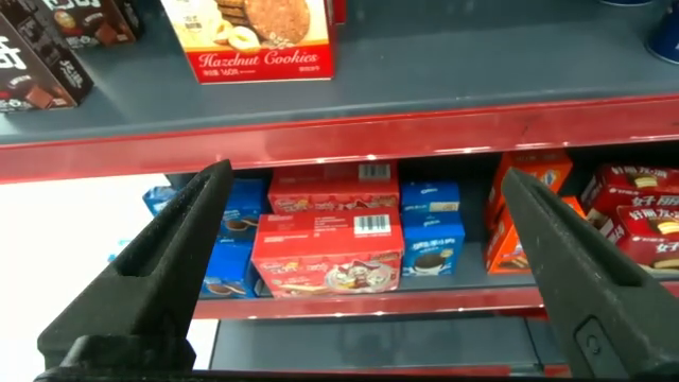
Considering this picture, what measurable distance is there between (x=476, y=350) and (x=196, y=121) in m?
0.88

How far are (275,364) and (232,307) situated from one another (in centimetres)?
34.1

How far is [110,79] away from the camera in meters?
0.39

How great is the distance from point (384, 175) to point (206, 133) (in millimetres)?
358

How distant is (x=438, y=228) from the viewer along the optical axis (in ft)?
1.82

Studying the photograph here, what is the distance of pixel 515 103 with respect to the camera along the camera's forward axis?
0.30 m

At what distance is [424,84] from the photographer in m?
0.32

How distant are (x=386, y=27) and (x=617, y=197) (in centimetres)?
49.7

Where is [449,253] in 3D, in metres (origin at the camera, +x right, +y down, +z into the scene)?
(0.183, 0.095, 0.576)

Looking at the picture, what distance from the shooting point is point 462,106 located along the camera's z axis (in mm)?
298

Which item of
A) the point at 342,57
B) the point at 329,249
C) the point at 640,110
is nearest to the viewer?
the point at 640,110

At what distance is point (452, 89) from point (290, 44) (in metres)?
0.15

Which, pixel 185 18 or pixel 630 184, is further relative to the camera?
pixel 630 184

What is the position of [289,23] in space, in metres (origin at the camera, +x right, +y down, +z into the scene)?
(-0.044, -0.153, 0.307)

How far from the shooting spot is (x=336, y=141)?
31.5 centimetres

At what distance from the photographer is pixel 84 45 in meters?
0.45

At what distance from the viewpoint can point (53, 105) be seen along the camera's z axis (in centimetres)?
36.5

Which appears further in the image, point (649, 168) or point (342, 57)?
point (649, 168)

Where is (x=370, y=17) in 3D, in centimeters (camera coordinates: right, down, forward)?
(3.8, -21.4, 41.5)

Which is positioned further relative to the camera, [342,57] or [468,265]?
[468,265]

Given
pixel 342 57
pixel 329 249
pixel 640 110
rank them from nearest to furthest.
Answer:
pixel 640 110, pixel 342 57, pixel 329 249

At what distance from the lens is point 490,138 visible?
0.997 ft

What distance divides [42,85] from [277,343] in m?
0.78
